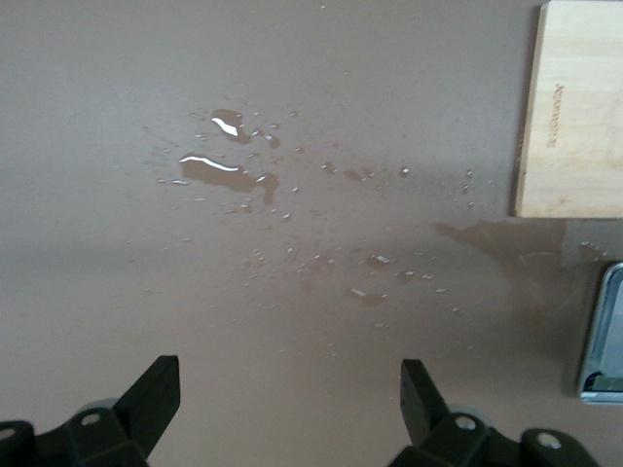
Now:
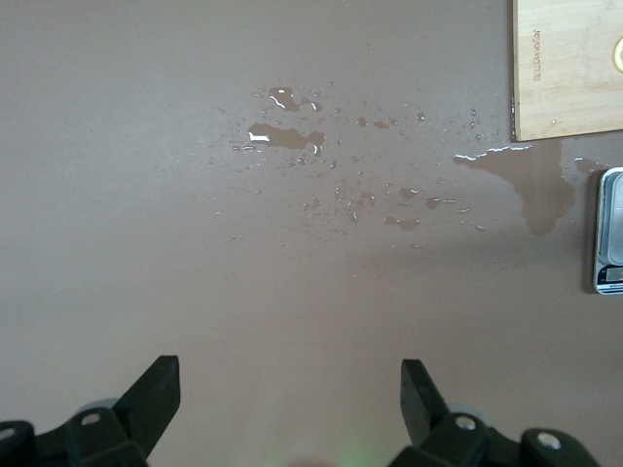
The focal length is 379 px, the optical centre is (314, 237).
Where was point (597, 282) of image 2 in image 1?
[582, 389]
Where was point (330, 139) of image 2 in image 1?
[286, 185]
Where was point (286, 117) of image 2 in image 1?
[232, 149]
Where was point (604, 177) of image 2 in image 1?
[611, 271]
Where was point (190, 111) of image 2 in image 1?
[103, 125]
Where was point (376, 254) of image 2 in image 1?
[328, 330]
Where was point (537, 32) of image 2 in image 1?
[560, 88]
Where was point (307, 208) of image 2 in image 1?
[247, 266]
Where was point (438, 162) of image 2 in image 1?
[418, 230]
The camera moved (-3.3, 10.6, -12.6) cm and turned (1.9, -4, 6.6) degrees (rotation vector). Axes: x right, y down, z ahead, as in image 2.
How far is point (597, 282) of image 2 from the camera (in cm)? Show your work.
Same point in image 1: (582, 389)
Lens distortion: small
Without the rotation = (582, 389) rotated by (-1.9, 4, -6.6) degrees = (646, 377)
Parallax in y = 377 - 282 = 95 px
Pixels from centre = 377 - 237 = 140 px
Depth = (focal length * move down - pixels from centre * move ahead) / parallax = (379 * 10.6 - 140 * (-12.6)) / 95 = (4017.4 - (-1764)) / 95 = 5781.4 / 95 = 60.9 cm
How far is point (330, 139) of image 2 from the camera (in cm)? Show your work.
Same point in image 1: (286, 185)
Lens distortion: small
Without the rotation = (286, 185) rotated by (-1.9, 4, -6.6) degrees = (307, 200)
Parallax in y = 200 - 139 = 61 px
Pixels from centre = 200 - 237 = -37 px
Depth = (focal length * move down - pixels from centre * move ahead) / parallax = (379 * 10.6 - (-37) * (-12.6)) / 61 = (4017.4 - 466.2) / 61 = 3551.2 / 61 = 58.2 cm
